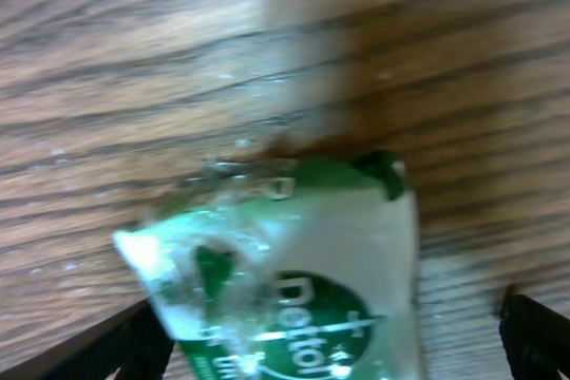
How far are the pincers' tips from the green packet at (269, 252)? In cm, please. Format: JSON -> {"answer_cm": 4.4}
